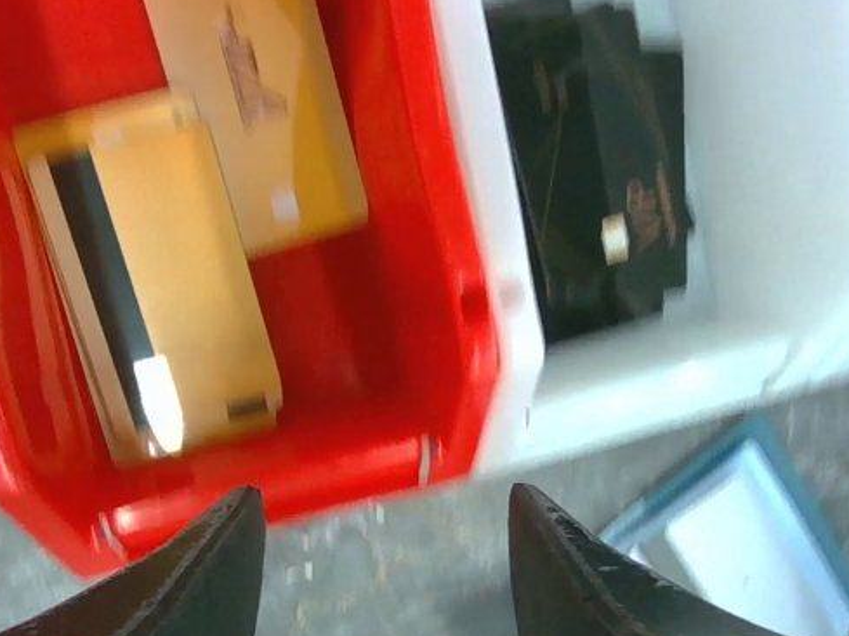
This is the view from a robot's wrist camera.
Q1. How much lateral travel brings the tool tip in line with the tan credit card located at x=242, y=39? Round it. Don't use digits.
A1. four centimetres left

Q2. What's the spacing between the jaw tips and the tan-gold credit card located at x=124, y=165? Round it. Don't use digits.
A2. fourteen centimetres

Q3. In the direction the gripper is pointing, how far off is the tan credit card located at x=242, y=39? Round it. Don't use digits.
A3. fourteen centimetres

